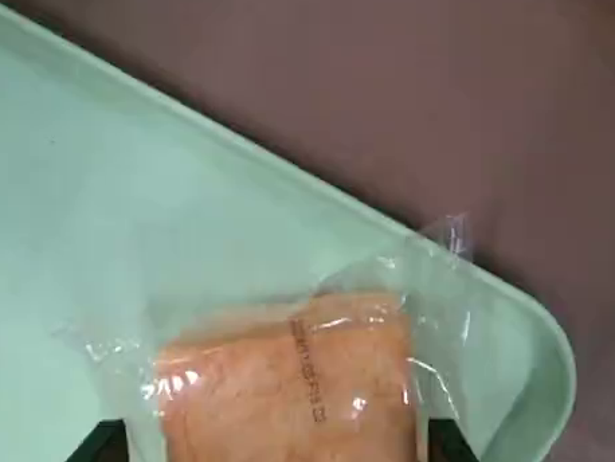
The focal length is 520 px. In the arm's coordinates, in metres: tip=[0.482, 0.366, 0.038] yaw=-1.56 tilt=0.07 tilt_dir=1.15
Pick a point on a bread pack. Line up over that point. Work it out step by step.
Bread pack: pixel (296, 419)
Where the gripper would land: (282, 423)
Gap right in the picture ≈ 0.005 m
Gap up in the picture ≈ 0.005 m
Picture right, in the arm's axes = (cos(yaw), sin(yaw)) = (cos(-1.56), sin(-1.56)) = (0.011, -1.000)
Picture up, in the arm's axes = (-sin(yaw), cos(yaw)) = (1.000, 0.011)
Move = gap right × picture right + gap up × picture up = 0.005 × (0.011, -1.000) + 0.005 × (1.000, 0.011) = (0.005, -0.005) m
Goal = tip + move = (0.482, 0.366) + (0.005, -0.005) = (0.487, 0.361) m
Distance to move = √(0.005² + (-0.005)²) = 0.007 m
Lined up before moving (within 0.02 m)? 0.007 < 0.02, so yes
